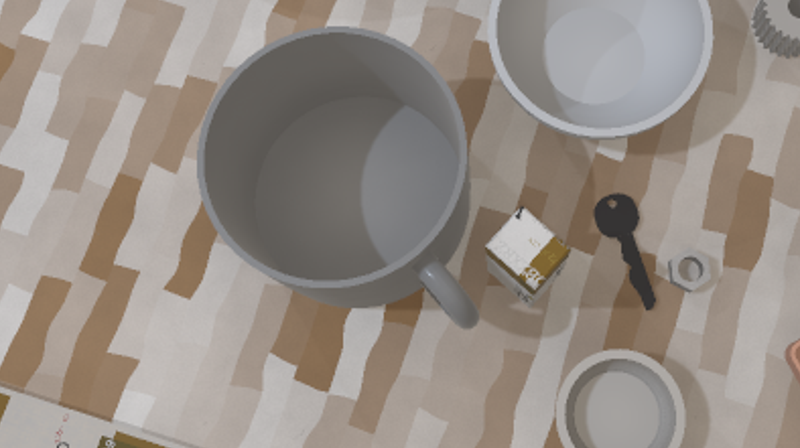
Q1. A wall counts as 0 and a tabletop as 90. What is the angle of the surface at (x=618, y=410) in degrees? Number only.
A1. 90

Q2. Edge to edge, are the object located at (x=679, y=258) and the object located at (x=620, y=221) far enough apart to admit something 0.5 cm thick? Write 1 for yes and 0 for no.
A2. 1

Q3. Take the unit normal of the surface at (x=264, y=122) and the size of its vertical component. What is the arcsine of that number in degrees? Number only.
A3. 1

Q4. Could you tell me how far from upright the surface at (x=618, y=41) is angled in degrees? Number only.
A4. 90

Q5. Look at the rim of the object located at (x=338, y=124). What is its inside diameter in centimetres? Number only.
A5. 9.4

